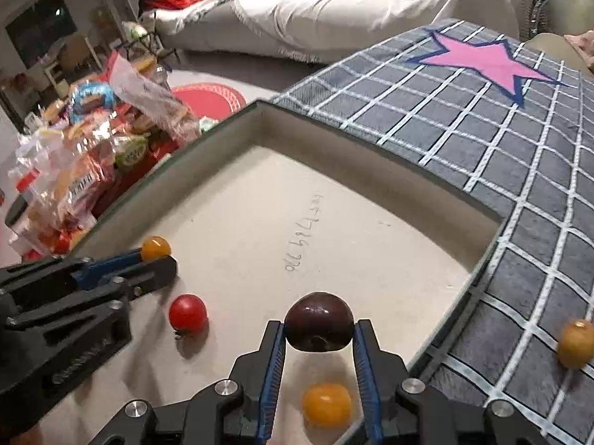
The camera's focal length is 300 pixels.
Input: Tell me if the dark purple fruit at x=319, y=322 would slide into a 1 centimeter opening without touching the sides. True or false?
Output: false
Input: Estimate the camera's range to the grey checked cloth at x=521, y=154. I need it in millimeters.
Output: about 202 millimeters
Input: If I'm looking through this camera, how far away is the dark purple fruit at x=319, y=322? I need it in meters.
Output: about 0.114 meters
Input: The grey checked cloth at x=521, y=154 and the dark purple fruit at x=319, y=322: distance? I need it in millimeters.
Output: about 222 millimeters
